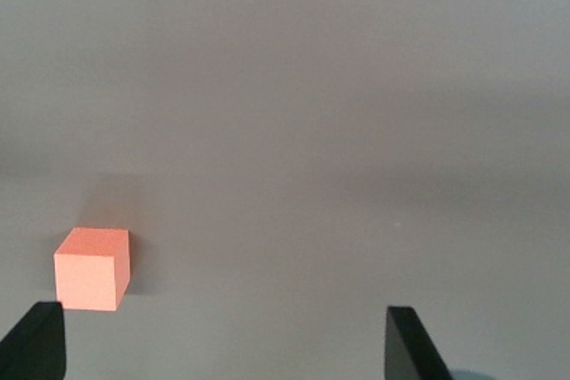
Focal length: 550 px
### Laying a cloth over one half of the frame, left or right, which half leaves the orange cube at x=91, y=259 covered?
left

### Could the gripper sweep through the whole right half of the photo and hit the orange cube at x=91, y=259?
no

